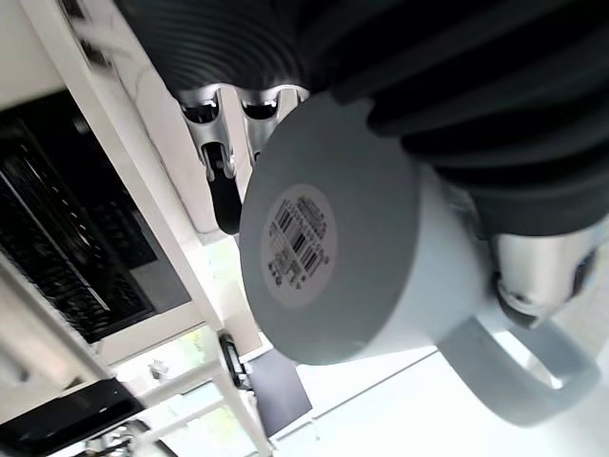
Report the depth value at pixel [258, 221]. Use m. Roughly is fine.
Its depth is about 0.10 meters.

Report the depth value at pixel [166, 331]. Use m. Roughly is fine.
Its depth is about 0.87 meters.

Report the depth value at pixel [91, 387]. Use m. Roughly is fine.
Its depth is about 0.49 meters.

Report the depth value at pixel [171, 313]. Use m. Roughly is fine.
Its depth is about 0.85 meters.

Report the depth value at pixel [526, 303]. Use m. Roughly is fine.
Its depth is about 0.08 meters.

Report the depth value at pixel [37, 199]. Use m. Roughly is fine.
Its depth is about 0.61 meters.

